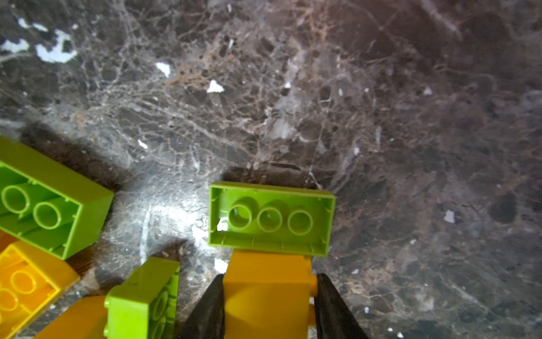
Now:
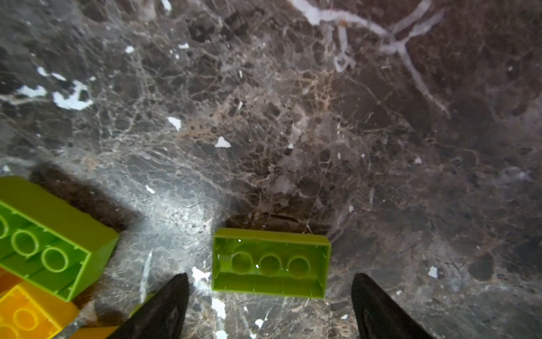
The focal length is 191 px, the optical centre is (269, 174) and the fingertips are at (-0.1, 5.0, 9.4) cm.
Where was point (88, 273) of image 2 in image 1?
[82, 228]
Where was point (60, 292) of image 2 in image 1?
[55, 250]
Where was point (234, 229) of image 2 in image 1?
[232, 182]
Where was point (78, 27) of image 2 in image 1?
out of view
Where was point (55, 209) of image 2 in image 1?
[45, 165]
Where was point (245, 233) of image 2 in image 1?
[243, 185]
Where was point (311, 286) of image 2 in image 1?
[312, 244]
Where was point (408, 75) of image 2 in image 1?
out of view
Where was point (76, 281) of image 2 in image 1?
[70, 236]
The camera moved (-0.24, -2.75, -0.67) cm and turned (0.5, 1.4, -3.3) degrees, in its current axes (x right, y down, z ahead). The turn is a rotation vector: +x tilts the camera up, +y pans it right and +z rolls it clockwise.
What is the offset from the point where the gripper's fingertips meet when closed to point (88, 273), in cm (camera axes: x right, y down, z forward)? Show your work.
Match in image 1: (82, 228)
Lens distortion: small
Without the rotation = (82, 228) rotated by (-0.5, -1.4, 3.3) degrees = (69, 220)
Shift in y = 220 − 273 = -53 px
Pixels from centre = 220 − 174 = 46 px
Depth = (focal length × move down − pixels from centre × move ahead) / shift = (191 × (-2.75) − 46 × (-0.67)) / (-53) = (-525.25 − (-30.82)) / (-53) = -494.43 / (-53) = 9.3 cm
Right of the camera ≈ -8.9 cm
Down from the camera ≈ 4.5 cm
From the fingertips = (right, down, depth) − fingertips = (-8.9, 4.5, 9.3) − (-0.1, 5.0, 9.4) = (-8.8, -0.5, -0.1) cm
Would the fingertips close on that exact spot? no
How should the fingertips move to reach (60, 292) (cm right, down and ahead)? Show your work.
Match in image 1: (55, 250)
Lens distortion: small
Without the rotation = (55, 250) rotated by (-0.5, -1.4, 3.3) degrees = (39, 241)
Shift in y = 241 − 292 = -51 px
Pixels from centre = 241 − 174 = 67 px
Depth = (focal length × move down − pixels from centre × move ahead) / shift = (191 × (-2.75) − 67 × (-0.67)) / (-51) = (-525.25 − (-44.89)) / (-51) = -480.36 / (-51) = 9.4 cm
Right of the camera ≈ -10.4 cm
Down from the camera ≈ 5.5 cm
From the fingertips = (right, down, depth) − fingertips = (-10.4, 5.5, 9.4) − (-0.1, 5.0, 9.4) = (-10.3, 0.5, 0.0) cm
Would the fingertips close on that exact spot? no
